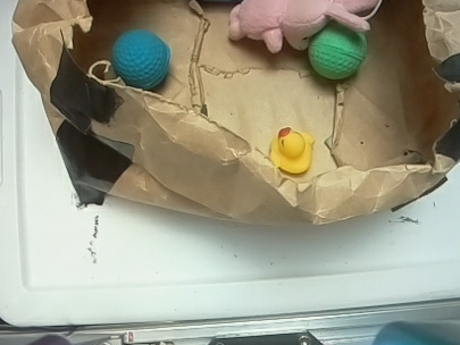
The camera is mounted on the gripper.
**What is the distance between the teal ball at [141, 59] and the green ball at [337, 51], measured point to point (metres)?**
Roughly 0.135 metres in a straight line.

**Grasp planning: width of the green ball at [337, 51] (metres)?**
About 0.040 metres, judging by the image.

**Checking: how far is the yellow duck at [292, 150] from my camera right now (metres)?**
0.267 metres from the camera.

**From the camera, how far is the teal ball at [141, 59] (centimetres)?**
Approximately 25.4 centimetres.

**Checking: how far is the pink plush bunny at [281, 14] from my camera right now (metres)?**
Around 0.251 metres.

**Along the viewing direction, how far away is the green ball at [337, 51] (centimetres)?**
Approximately 25.1 centimetres.

